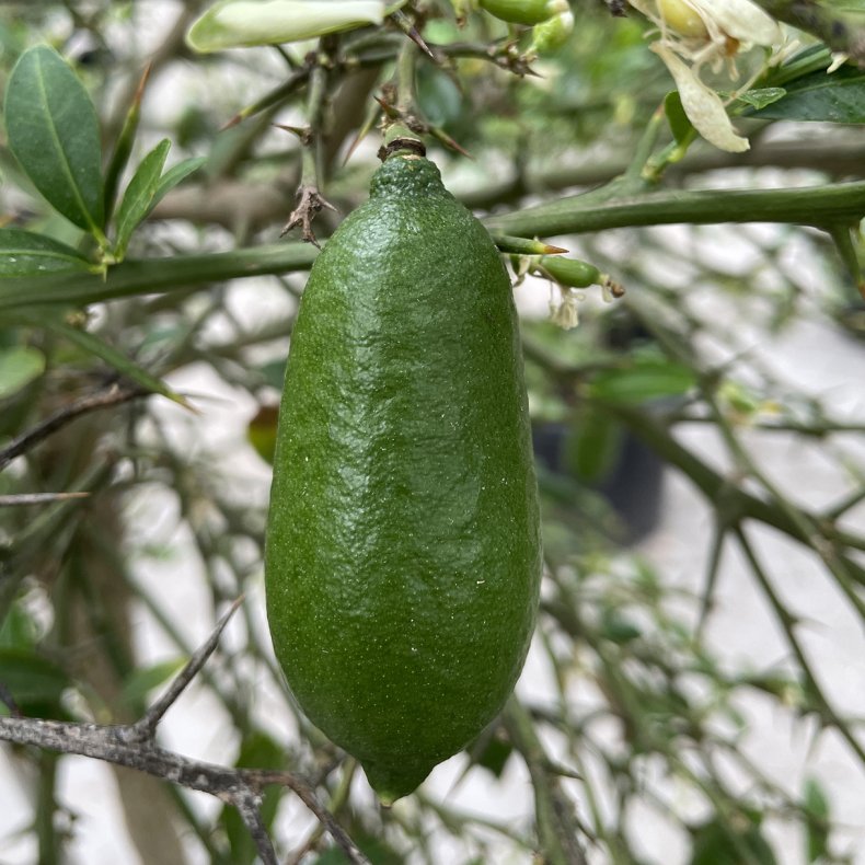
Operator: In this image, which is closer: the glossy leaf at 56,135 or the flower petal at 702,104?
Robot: flower petal
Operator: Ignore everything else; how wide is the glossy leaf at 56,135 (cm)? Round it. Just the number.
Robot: 1
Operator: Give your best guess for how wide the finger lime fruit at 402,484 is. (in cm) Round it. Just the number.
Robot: 3
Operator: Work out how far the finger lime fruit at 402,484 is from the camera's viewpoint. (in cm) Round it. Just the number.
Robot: 15
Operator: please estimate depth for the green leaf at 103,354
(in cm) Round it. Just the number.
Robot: 18
